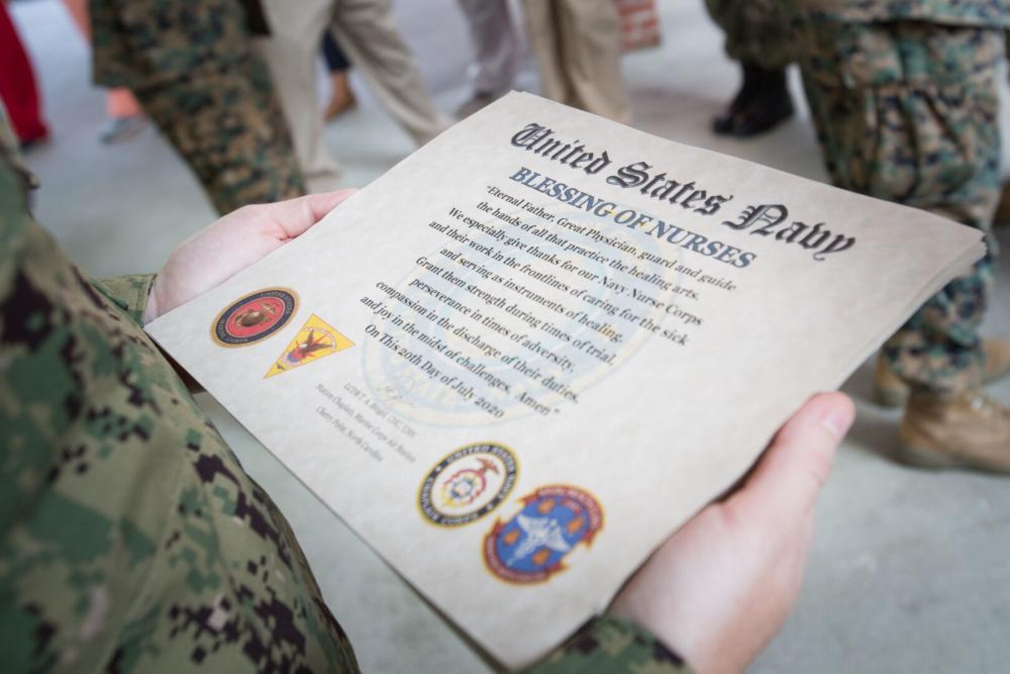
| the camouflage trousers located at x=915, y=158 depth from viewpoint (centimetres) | 172 |
